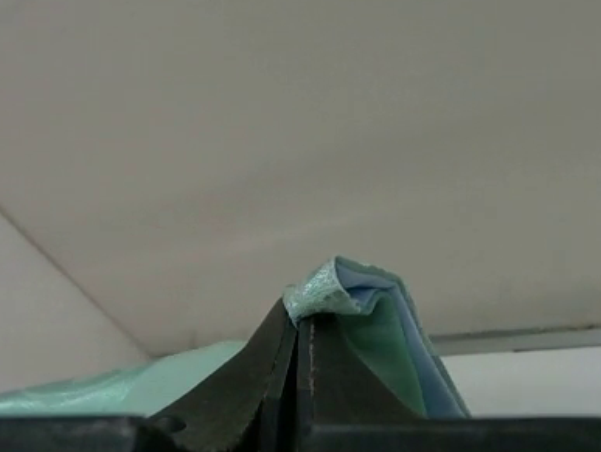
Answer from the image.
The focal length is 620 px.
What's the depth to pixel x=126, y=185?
approx. 0.747 m
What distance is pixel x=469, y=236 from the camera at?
approx. 0.635 m
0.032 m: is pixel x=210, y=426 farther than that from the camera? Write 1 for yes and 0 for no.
1
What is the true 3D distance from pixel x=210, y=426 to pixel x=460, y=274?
approx. 0.633 m
